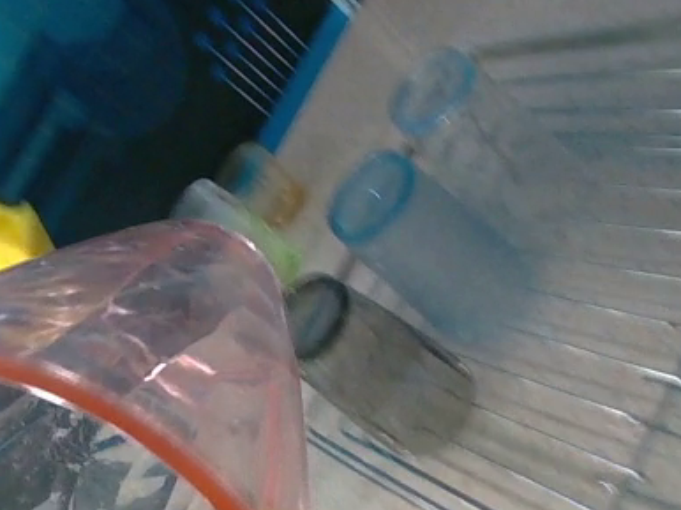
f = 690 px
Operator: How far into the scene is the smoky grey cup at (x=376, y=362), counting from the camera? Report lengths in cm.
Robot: 42.4 cm
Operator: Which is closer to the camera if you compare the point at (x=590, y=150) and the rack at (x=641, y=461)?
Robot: the rack at (x=641, y=461)
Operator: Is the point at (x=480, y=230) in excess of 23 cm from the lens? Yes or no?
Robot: yes
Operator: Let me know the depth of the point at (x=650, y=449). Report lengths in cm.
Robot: 41.5 cm
